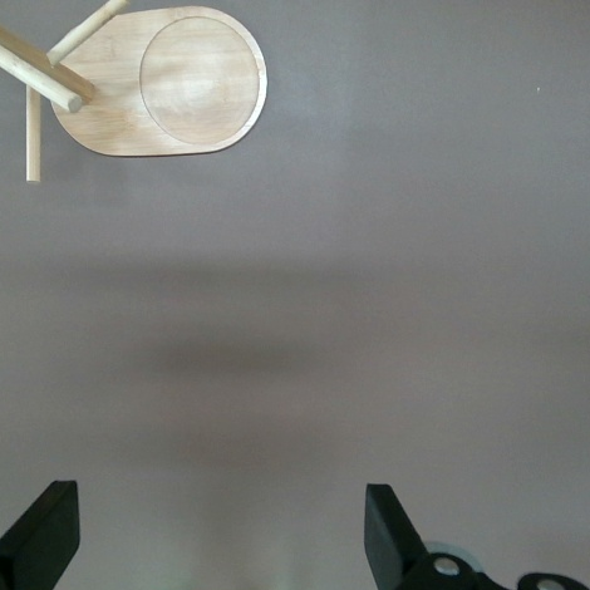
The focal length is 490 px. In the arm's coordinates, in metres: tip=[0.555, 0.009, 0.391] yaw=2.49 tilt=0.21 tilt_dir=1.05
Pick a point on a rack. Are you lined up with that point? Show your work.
Rack: at (170, 82)
Going straight down, the gripper lands at: (234, 257)
Error right in the image ≈ -0.058 m
Error up in the image ≈ 0.181 m
Image right, in the arm's axes = (cos(yaw), sin(yaw)) = (cos(2.49), sin(2.49)) = (-0.795, 0.606)
Image up, in the arm's axes = (-sin(yaw), cos(yaw)) = (-0.606, -0.795)
Move = error right * image right + error up * image up = -0.058 * (-0.795, 0.606) + 0.181 * (-0.606, -0.795) = (-0.064, -0.179) m
Goal = tip + move = (0.555, 0.009) + (-0.064, -0.179) = (0.491, -0.170) m
Distance to move = sqrt((-0.064)^2 + (-0.179)^2) = 0.190 m
Lined up (within 0.02 m)? 0.190 >= 0.02, so no
